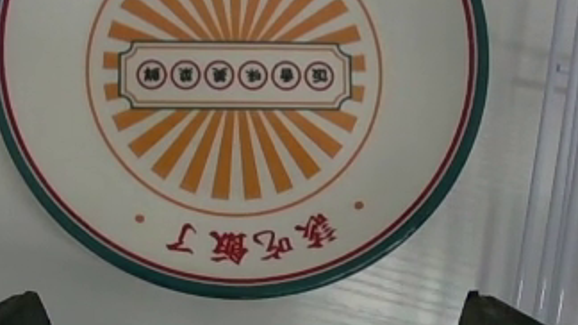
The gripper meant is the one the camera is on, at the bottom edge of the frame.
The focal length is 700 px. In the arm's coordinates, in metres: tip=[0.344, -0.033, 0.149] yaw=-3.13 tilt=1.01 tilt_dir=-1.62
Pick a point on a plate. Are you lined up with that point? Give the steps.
Plate: at (241, 49)
Spot straight below the gripper: (231, 315)
Gap right in the picture ≈ 0.004 m
Gap up in the picture ≈ 0.111 m
Picture right, in the arm's axes = (cos(yaw), sin(yaw)) = (cos(-3.13), sin(-3.13)) = (-1.000, -0.012)
Picture up, in the arm's axes = (-sin(yaw), cos(yaw)) = (0.012, -1.000)
Move = gap right · picture right + gap up · picture up = 0.004 · (-1.000, -0.012) + 0.111 · (0.012, -1.000) = (-0.003, -0.111) m
Target = tip + move = (0.344, -0.033) + (-0.003, -0.111) = (0.341, -0.144) m
Distance to move = √((-0.003)² + (-0.111)²) = 0.111 m
Lined up (within 0.02 m)? 0.111 ≥ 0.02, so no
